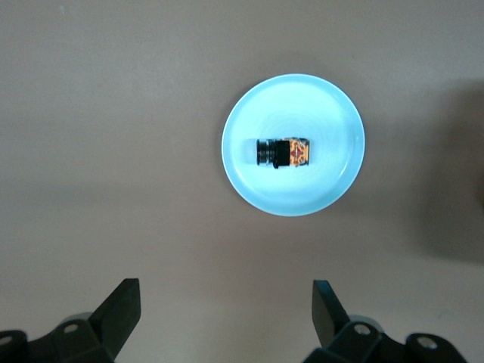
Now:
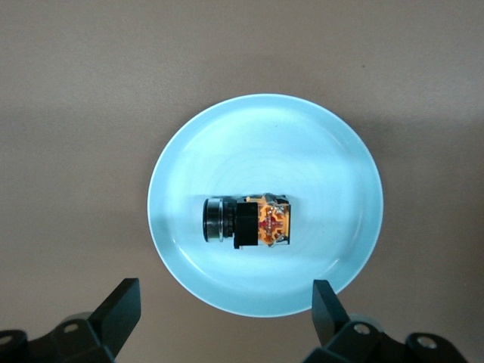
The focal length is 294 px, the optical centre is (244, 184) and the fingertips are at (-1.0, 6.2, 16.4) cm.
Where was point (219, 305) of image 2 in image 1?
[264, 207]
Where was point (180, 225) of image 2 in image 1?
[239, 158]
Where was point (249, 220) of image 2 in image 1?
[284, 150]
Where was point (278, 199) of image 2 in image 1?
[301, 138]
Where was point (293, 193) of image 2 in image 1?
[309, 137]
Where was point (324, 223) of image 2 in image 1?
[329, 155]
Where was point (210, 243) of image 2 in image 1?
[260, 166]
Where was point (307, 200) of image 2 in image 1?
[318, 141]
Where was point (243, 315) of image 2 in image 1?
[279, 215]
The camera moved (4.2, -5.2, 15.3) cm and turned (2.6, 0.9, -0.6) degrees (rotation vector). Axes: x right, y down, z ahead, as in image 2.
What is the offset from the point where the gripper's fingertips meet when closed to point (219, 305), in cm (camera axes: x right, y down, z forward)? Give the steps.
Same point in image 1: (264, 207)
Lens distortion: small
With the camera's turn undone = (264, 207) rotated by (-2.6, -0.9, 0.6) degrees = (259, 221)
Disparity in y = 221 - 305 = -84 px
Pixels from centre = 221 - 184 = 37 px
Depth = (focal length * move down - pixels from centre * move ahead) / disparity = (294 * (-5.2) - 37 * 15.3) / (-84) = (-1528.8 - 566.1) / (-84) = -2094.9 / (-84) = 24.9 cm
Right of the camera = (x - centre x) * depth / focal length = (219 - 244) * 24.9 / 294 = -2.1 cm
Down from the camera = (y - centre y) * depth / focal length = (305 - 184) * 24.9 / 294 = 10.2 cm
Offset = (right, down, depth) - fingertips = (-2.1, 10.2, 24.9) - (-1.0, 6.2, 16.4) = (-1.1, 4.0, 8.5) cm
Between the fingers? no
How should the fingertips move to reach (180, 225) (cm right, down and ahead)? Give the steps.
Same point in image 1: (239, 158)
Lens distortion: small
With the camera's turn undone = (239, 158) rotated by (-2.6, -0.9, 0.6) degrees = (235, 171)
Disparity in x = 235 - 180 = 55 px
Pixels from centre = 235 - 244 = -9 px
Depth = (focal length * move right - pixels from centre * move ahead) / disparity = (294 * 4.2 - (-9) * 15.3) / 55 = (1234.8 - (-137.7)) / 55 = 1372.5 / 55 = 25.0 cm
Right of the camera = (x - centre x) * depth / focal length = (180 - 244) * 25.0 / 294 = -5.4 cm
Down from the camera = (y - centre y) * depth / focal length = (225 - 184) * 25.0 / 294 = 3.5 cm
Offset = (right, down, depth) - fingertips = (-5.4, 3.5, 25.0) - (-1.0, 6.2, 16.4) = (-4.4, -2.7, 8.6) cm
Between the fingers? no
